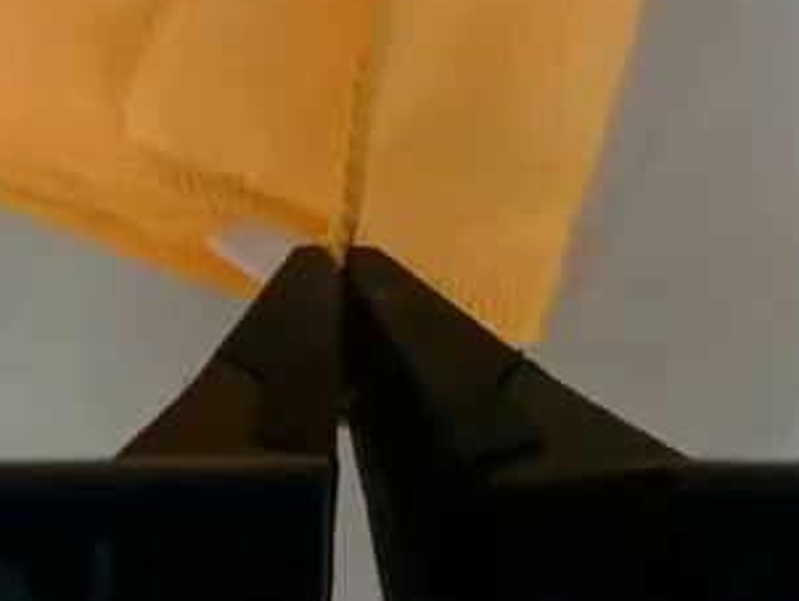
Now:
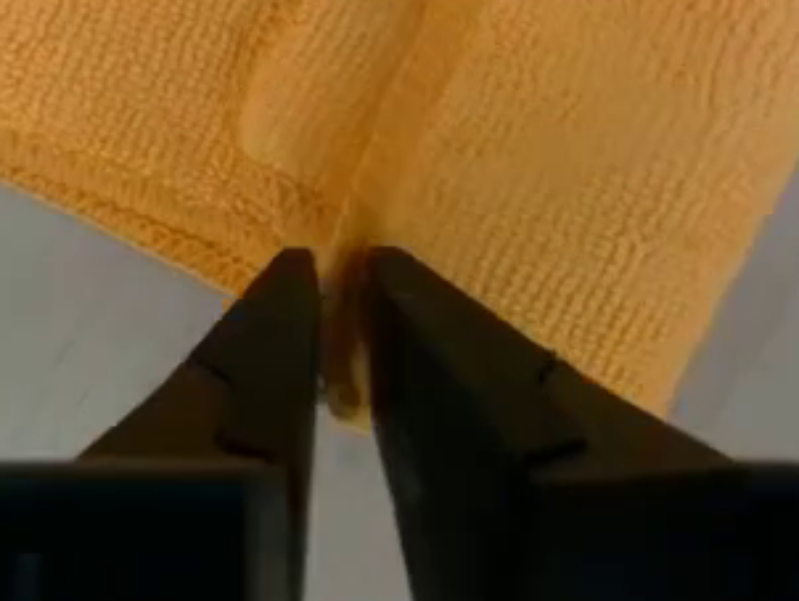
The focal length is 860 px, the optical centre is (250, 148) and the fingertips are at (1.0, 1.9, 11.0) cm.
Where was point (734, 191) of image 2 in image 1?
[568, 138]
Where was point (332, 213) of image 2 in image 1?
[221, 186]
